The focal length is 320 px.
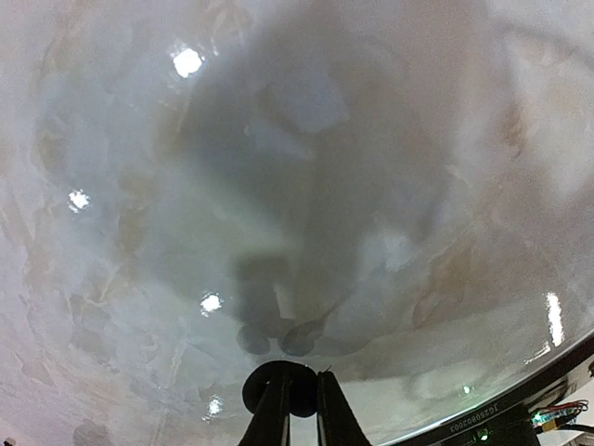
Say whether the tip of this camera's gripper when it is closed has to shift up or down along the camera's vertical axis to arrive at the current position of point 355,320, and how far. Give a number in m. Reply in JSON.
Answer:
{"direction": "up", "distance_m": 0.020}

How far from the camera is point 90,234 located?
82mm

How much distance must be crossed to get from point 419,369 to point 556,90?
0.118 metres

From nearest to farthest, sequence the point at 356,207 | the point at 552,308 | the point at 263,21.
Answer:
the point at 263,21, the point at 356,207, the point at 552,308

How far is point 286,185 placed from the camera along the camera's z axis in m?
0.076

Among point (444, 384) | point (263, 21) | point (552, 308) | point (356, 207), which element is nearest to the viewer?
point (263, 21)

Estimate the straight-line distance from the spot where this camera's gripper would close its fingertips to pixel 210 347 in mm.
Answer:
38

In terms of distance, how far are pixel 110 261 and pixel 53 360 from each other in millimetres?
100

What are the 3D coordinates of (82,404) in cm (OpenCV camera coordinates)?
(-14.2, 12.0, 15.0)

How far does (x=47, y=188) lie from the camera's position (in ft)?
0.240

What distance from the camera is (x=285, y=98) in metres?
0.065

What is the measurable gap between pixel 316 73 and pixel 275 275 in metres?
0.056

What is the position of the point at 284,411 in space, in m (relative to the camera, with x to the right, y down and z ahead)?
(-0.003, 0.048, 0.070)

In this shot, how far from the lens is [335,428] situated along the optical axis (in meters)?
0.061

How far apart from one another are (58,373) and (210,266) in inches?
5.45

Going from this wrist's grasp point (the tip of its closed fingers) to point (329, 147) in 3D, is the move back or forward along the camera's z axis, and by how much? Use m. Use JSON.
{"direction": "back", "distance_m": 0.022}

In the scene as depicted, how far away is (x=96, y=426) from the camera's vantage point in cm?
17.1

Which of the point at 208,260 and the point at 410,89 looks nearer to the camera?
the point at 410,89

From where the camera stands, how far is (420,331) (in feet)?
0.349

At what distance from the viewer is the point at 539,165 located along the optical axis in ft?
0.239

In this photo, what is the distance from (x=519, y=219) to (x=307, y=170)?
68 millimetres

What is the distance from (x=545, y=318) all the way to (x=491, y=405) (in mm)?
81

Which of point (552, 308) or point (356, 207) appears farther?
point (552, 308)

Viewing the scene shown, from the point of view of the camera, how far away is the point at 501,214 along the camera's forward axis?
0.081 meters

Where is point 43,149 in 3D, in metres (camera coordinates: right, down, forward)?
(-0.071, -0.020, 0.067)

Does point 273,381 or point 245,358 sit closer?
point 273,381

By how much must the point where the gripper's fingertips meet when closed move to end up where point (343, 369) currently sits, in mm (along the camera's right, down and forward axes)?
(17, 6, 24)
